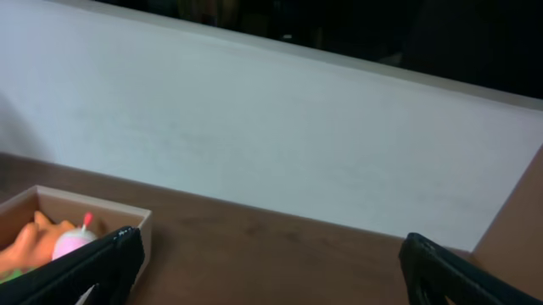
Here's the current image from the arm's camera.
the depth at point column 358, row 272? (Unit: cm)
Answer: 54 cm.
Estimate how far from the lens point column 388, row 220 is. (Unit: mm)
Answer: 657 mm.
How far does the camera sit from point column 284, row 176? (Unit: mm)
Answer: 633 mm.
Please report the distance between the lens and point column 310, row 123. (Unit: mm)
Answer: 581 mm.
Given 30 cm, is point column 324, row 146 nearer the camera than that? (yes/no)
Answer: No.
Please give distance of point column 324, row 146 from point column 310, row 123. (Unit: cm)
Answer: 6 cm.
